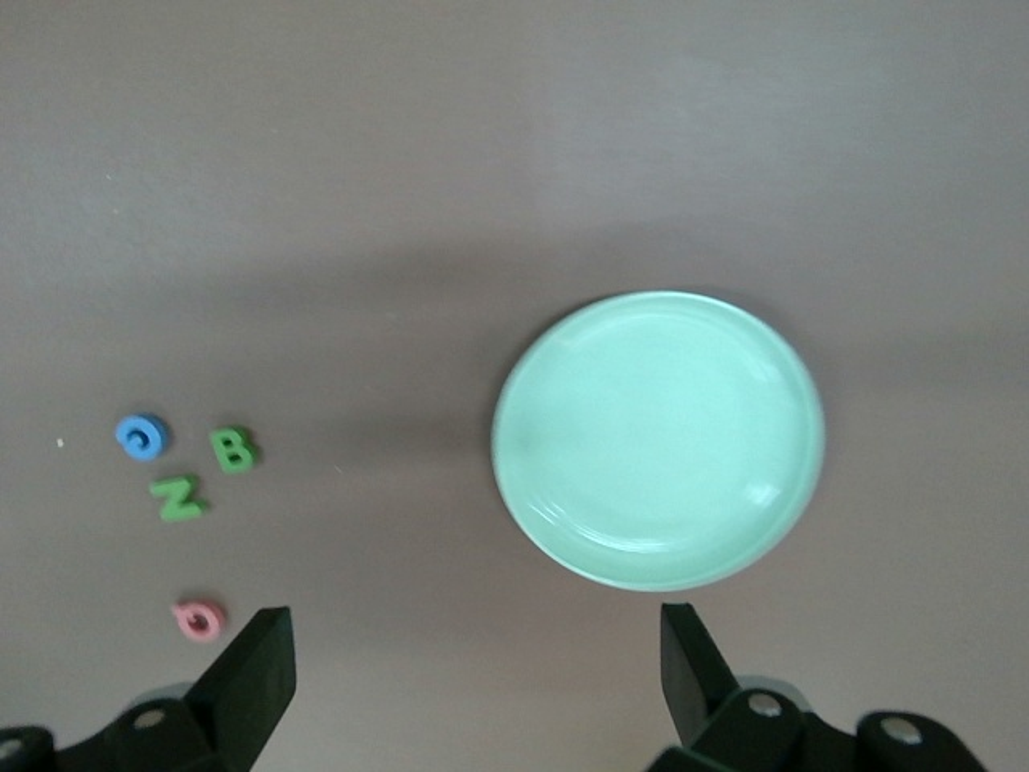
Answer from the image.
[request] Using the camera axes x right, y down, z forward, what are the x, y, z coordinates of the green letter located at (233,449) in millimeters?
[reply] (-195, 42, 426)
